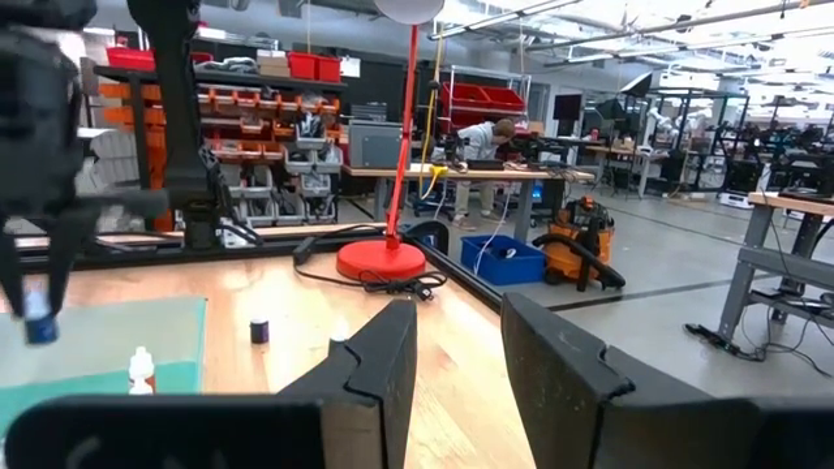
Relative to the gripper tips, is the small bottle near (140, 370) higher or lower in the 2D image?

The small bottle near (140, 370) is lower in the 2D image.

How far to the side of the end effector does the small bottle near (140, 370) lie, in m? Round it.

The arm's lateral step to align the jaws with the small bottle near (140, 370) is 0.24 m left.

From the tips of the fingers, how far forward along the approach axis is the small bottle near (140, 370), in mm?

Along the gripper's pointing direction, the small bottle near (140, 370) lies ahead of the fingertips by 185 mm.

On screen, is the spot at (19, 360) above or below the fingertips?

The spot at (19, 360) appears below the fingertips in the 2D image.

